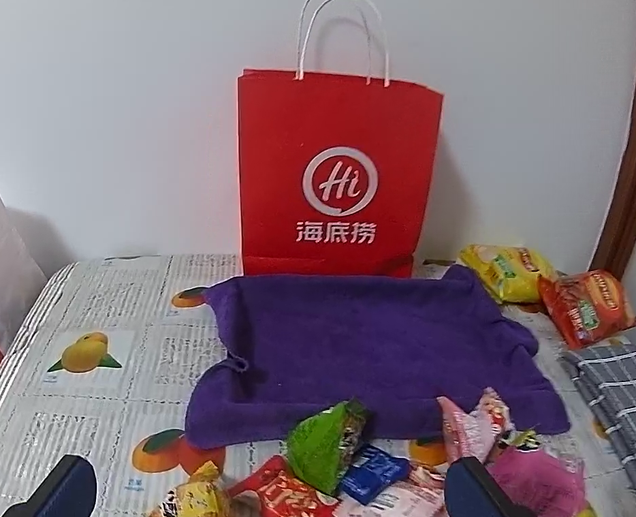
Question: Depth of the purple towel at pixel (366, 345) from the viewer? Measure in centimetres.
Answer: Roughly 45.8 centimetres from the viewpoint.

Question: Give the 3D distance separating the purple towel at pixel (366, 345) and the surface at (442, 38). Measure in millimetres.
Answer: About 434 millimetres.

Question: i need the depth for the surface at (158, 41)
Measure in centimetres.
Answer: Looks like 46.7 centimetres.

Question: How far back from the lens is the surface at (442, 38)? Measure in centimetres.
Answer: Somewhere near 51.6 centimetres.

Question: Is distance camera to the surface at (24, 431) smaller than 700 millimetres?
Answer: Yes

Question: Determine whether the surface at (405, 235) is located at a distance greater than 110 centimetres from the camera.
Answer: No

